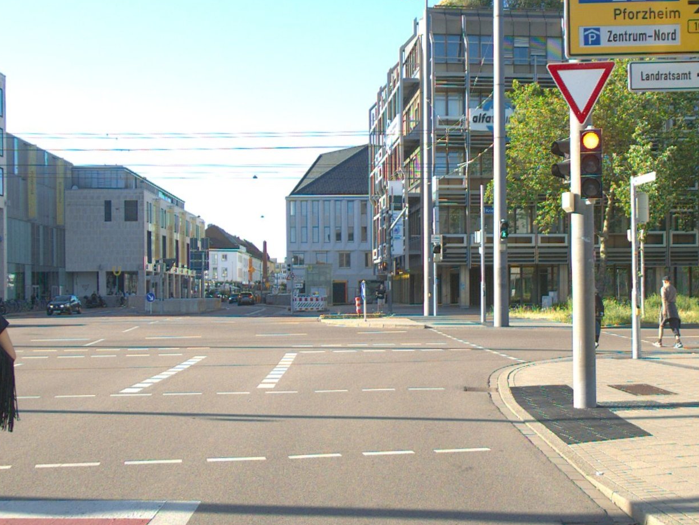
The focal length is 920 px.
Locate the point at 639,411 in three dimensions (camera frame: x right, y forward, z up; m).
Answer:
(3.40, 10.56, -1.66)

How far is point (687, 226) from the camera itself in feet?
196

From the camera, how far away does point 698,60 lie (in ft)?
35.8

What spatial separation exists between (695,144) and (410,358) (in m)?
43.2

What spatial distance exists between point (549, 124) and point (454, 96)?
12821 millimetres

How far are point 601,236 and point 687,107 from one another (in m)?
9.78

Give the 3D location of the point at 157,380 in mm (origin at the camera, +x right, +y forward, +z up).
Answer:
(-3029, 14552, -1770)

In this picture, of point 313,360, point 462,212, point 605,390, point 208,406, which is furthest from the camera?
point 462,212

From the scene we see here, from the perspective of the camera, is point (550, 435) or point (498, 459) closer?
point (498, 459)

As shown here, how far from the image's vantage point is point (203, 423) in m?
9.96

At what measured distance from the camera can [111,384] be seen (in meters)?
13.9

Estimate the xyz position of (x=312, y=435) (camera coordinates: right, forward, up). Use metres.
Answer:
(-0.37, 9.18, -1.65)

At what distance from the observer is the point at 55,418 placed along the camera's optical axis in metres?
10.4

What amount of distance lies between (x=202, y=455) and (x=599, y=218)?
2703 inches

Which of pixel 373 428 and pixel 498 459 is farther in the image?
pixel 373 428

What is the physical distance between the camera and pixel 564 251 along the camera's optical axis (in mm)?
67081

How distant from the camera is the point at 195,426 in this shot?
9.78 meters

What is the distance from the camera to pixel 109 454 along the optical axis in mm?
8274

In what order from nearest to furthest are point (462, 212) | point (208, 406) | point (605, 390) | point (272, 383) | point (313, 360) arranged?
point (208, 406) < point (605, 390) < point (272, 383) < point (313, 360) < point (462, 212)

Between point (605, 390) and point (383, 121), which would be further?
point (383, 121)

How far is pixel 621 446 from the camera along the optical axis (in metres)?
8.41

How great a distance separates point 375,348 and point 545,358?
418cm

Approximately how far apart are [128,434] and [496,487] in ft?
13.5
